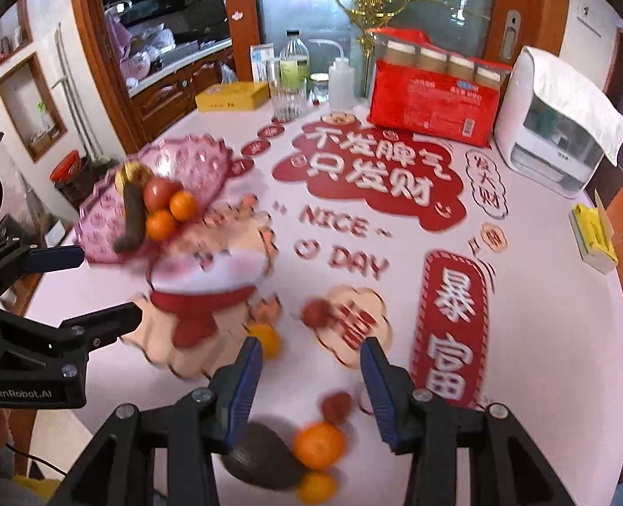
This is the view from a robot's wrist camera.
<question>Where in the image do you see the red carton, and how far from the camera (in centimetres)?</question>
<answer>(437, 99), 43.9 centimetres</answer>
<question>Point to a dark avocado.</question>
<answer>(262, 458)</answer>
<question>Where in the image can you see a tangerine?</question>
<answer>(319, 445)</answer>
